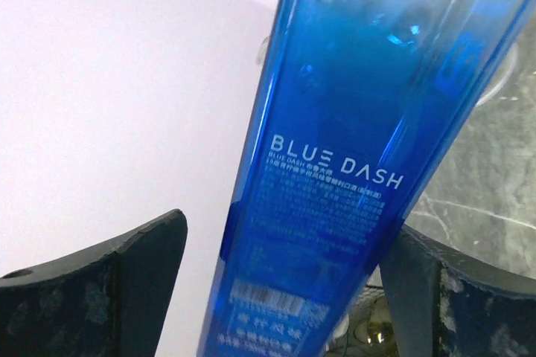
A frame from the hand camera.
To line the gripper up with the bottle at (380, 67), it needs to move 3.0 centimeters to the right.
